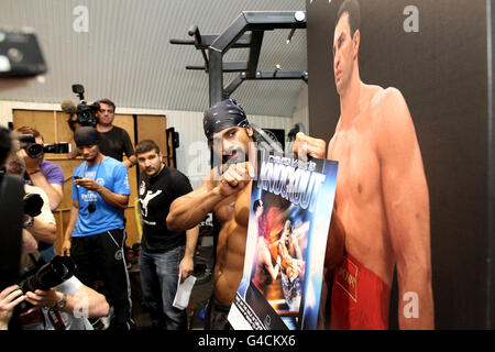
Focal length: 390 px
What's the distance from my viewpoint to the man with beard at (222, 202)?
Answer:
1.83 meters.
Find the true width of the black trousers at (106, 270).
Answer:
0.33 meters.
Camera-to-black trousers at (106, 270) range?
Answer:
2.65 meters.
